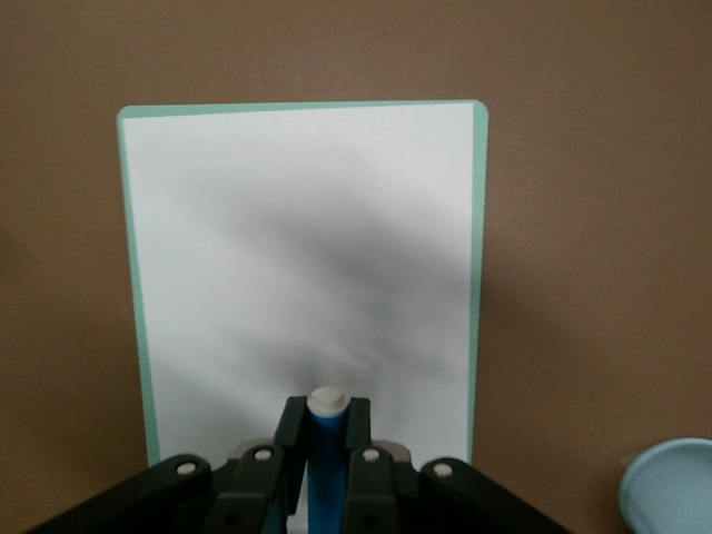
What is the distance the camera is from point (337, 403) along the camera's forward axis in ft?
0.506

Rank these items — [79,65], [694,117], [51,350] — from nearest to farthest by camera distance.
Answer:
[694,117], [79,65], [51,350]

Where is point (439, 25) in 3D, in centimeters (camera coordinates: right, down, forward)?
(4.6, -13.8, 24.1)

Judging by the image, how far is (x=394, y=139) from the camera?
0.827 ft

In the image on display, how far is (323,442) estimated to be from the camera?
0.496ft

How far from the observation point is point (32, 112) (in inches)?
10.52

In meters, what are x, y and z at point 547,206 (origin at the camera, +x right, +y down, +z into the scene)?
(0.111, -0.037, 0.252)

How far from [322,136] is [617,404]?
0.247 metres

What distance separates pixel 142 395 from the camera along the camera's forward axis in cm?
29.3

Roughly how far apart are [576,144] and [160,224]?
0.839 ft

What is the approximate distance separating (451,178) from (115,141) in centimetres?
20.8

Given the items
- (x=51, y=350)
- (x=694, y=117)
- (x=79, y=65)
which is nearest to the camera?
(x=694, y=117)

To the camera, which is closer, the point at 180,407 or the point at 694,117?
the point at 694,117

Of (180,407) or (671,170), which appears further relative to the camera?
(180,407)

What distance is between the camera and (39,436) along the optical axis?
12.03 inches

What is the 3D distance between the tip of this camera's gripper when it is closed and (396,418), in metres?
0.127

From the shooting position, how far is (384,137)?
0.252 metres

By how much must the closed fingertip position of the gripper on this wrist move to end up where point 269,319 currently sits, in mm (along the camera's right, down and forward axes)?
(-46, -27, 112)

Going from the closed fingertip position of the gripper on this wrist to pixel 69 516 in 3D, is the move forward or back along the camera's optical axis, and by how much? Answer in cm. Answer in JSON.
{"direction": "back", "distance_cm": 7.1}

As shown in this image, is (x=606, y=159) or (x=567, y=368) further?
(x=567, y=368)

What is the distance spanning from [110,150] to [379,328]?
20.2 cm

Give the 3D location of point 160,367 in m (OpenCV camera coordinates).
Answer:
(-0.133, 0.066, 0.288)

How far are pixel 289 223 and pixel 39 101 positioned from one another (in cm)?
17.4

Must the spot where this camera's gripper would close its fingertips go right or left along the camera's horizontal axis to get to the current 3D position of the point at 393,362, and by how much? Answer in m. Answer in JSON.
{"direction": "right", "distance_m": 0.033}

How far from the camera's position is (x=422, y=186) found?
255mm

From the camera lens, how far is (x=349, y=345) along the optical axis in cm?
27.5

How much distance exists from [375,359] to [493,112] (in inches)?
6.48
